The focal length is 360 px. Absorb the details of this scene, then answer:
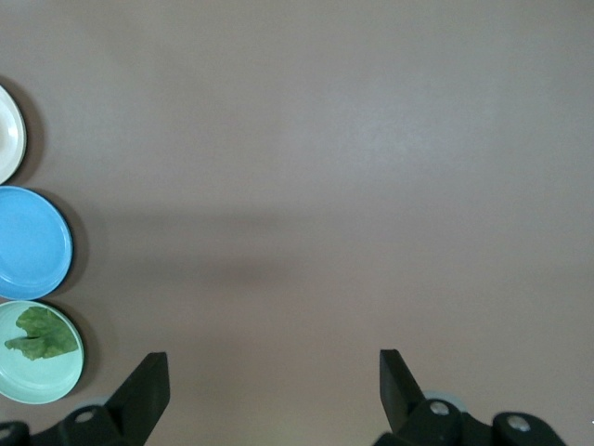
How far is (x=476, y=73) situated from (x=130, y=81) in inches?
21.50

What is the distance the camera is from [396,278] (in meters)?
0.603

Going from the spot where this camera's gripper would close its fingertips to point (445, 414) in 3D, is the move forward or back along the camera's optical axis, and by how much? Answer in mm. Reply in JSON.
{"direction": "back", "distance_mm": 64}

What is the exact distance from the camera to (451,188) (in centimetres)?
57.5

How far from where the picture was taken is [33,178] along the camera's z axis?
24.09 inches

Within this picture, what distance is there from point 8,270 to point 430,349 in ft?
2.486

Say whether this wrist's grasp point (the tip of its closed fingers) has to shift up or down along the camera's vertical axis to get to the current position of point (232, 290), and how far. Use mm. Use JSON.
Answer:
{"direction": "down", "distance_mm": 54}

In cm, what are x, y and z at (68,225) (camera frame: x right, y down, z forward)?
(-40.3, 0.2, 62.2)

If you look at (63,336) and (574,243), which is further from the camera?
(63,336)

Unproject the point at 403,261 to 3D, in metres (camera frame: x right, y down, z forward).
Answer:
(0.173, 0.062, 0.598)

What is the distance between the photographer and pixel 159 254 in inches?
24.43

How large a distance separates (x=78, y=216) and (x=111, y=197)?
71mm

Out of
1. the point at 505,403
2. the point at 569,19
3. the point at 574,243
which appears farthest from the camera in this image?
the point at 505,403

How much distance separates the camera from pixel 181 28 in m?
0.560

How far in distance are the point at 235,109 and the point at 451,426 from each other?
1.817 ft

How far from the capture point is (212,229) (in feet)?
1.996

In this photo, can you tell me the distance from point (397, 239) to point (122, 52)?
53.7 centimetres

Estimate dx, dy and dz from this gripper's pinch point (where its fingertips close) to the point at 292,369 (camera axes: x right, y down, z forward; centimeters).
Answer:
(-0.1, 19.9, 47.6)

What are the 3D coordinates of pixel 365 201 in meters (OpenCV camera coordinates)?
(0.108, -0.038, 0.586)

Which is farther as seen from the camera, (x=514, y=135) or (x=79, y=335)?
(x=79, y=335)

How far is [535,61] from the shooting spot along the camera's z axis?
1.766 feet

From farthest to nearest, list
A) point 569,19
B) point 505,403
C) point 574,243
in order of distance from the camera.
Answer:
point 505,403, point 574,243, point 569,19

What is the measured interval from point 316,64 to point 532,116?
13.57 inches

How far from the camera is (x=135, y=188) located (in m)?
0.605

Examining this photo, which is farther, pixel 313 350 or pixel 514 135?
pixel 313 350

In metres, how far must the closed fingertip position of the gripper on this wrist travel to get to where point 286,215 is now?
0.440

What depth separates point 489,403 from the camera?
62.9 centimetres
